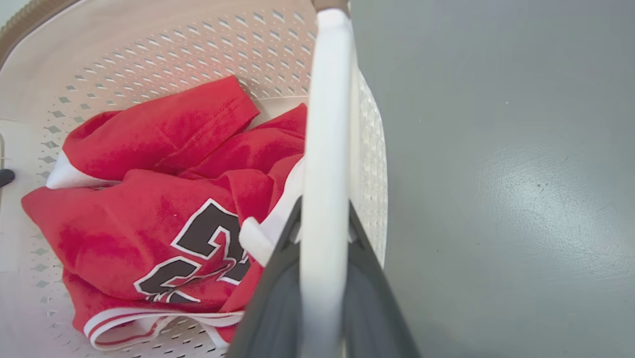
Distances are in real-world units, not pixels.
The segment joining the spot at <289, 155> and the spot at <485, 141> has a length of 133 mm.
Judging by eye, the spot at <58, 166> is 229 mm from the camera.
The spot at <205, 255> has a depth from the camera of 216 mm.
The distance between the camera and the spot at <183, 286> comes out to 224 mm.
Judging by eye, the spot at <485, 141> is 211 mm from the camera.
